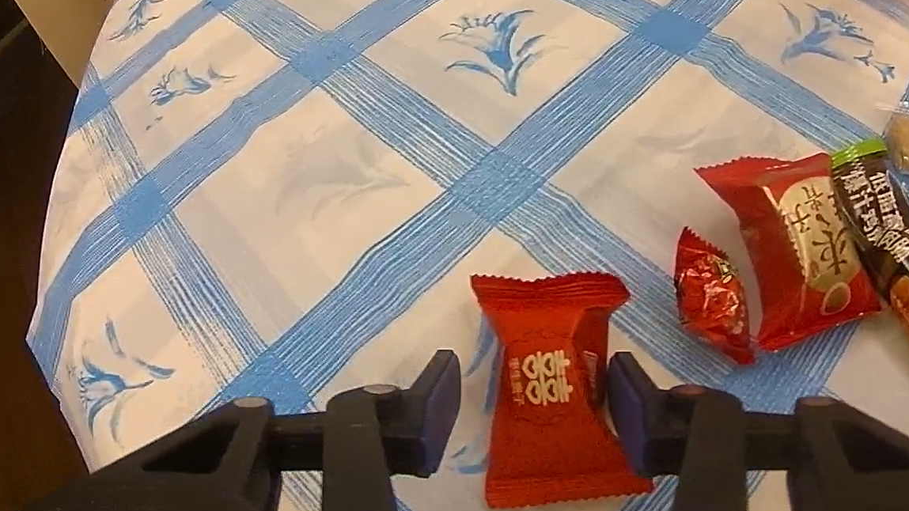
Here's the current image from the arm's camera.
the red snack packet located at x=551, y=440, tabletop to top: 3.6 centimetres
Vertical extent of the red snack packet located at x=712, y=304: 2.2 centimetres
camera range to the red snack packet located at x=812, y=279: 16.2 centimetres
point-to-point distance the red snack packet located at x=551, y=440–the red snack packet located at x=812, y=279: 8.9 centimetres
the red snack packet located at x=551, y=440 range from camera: 14.4 centimetres
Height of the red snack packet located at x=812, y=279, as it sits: 3.3 centimetres
